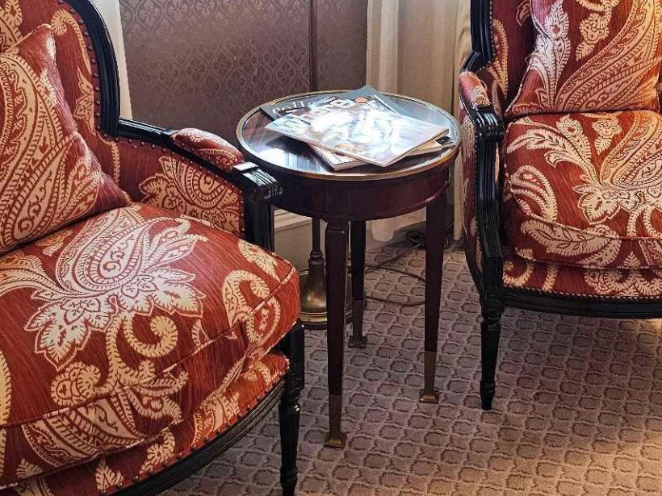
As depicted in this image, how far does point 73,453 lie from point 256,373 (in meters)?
0.39

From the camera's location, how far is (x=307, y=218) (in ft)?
9.47

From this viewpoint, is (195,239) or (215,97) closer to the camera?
(195,239)

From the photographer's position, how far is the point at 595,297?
2.23 metres

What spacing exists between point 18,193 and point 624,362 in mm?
1472

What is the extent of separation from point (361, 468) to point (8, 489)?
31.9 inches

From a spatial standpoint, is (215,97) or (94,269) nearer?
(94,269)

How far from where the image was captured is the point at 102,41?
2.10m

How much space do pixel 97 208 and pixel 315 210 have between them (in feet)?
1.35

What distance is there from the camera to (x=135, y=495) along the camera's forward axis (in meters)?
1.77

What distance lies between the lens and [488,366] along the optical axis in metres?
2.35

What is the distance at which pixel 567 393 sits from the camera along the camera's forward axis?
246 cm

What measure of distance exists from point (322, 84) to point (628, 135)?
0.85 meters

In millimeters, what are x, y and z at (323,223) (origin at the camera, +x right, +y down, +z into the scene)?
(-19, -63, 2677)

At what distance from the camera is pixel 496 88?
253cm

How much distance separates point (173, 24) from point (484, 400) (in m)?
1.14

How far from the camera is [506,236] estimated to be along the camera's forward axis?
227 cm

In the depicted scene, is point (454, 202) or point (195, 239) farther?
point (454, 202)

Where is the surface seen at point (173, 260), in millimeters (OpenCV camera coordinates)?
(-270, 20, 1835)

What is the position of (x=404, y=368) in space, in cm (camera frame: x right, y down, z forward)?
(17, 28, 256)

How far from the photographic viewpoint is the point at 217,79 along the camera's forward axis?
8.78 feet

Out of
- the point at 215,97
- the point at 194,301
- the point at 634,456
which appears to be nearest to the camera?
the point at 194,301

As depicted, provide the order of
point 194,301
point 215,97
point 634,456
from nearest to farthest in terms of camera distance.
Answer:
1. point 194,301
2. point 634,456
3. point 215,97
